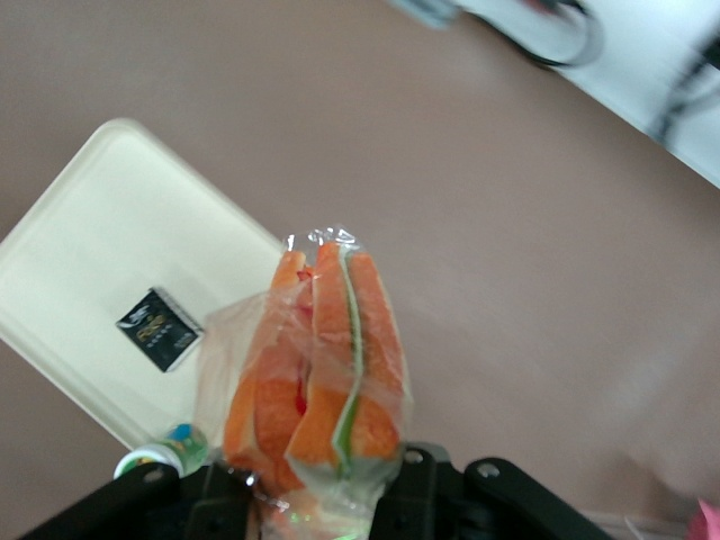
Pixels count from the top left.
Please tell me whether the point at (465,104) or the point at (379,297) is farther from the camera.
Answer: That would be the point at (465,104).
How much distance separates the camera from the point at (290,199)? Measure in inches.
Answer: The camera is 18.4 inches from the point at (290,199).
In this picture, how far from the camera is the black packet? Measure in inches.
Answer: Depth: 17.1 inches.
